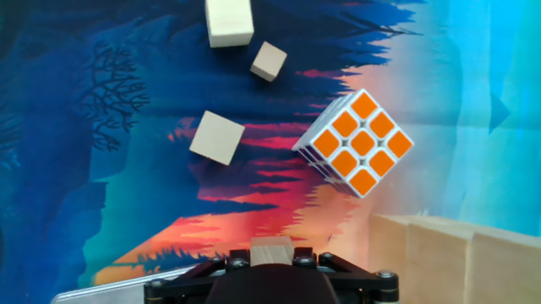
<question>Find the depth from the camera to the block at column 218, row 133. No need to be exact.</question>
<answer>Approximately 27 cm</answer>
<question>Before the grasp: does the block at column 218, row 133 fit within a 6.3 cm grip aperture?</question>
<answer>Yes</answer>
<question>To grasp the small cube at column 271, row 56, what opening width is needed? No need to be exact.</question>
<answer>Approximately 2 cm</answer>
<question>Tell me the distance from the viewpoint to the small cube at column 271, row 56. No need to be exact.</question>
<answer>Approximately 29 cm</answer>
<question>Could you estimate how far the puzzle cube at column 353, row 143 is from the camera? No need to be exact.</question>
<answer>Approximately 26 cm</answer>
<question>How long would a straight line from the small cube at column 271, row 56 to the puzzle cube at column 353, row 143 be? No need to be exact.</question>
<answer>Approximately 9 cm</answer>
